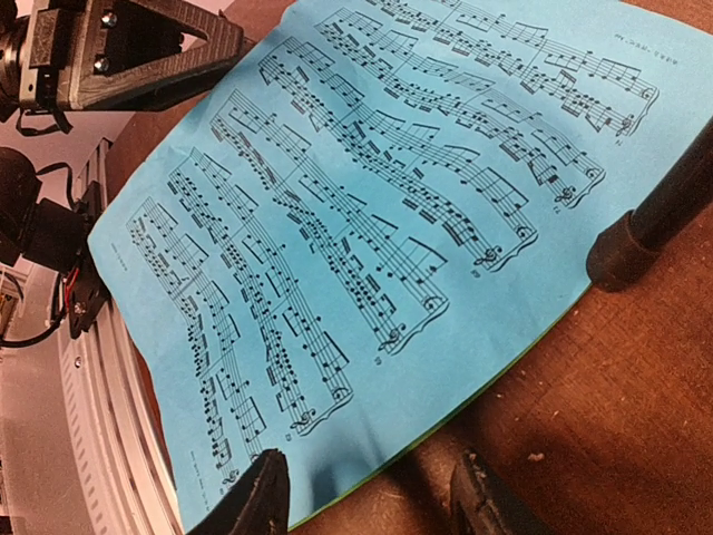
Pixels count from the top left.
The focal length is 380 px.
**what depth is the surface at (572, 81) at
Report lengths in cm.**
Depth: 12.9 cm.

**Does the surface at (129, 81) or the surface at (207, 368) sit farther from the camera?**
The surface at (207, 368).

**What's the distance to the surface at (392, 136) from the camera position, in cm?**
Roughly 16.2 cm.

**How far is the surface at (492, 276) from where the picture was taken, in cm?**
Maybe 12.1 cm.

**Need depth of the surface at (45, 166) from the camera. Report lengths in cm.**
Depth: 40.7 cm.

**Does the surface at (354, 57) lie beyond 10 cm of the camera?**
Yes.

**Give me the direct distance from the surface at (392, 136) to the surface at (45, 166). Report lengths in cm.**
My estimate is 54.7 cm.

